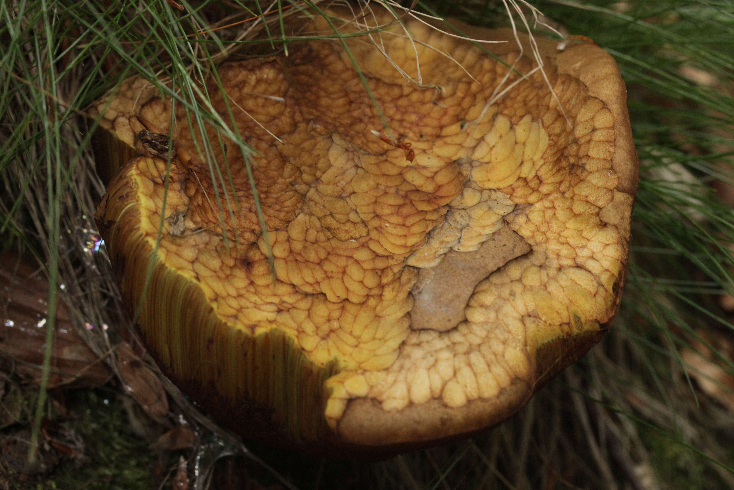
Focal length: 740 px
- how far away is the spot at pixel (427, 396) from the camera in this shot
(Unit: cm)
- 16.0 centimeters from the camera.
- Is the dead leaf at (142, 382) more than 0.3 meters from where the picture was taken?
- Nope.
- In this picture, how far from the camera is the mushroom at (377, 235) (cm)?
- 18.9 centimeters, roughly.
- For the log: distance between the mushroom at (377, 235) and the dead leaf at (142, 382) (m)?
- 0.089 meters
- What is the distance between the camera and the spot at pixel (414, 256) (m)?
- Depth: 0.185 meters.
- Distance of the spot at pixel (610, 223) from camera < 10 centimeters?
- Nope.
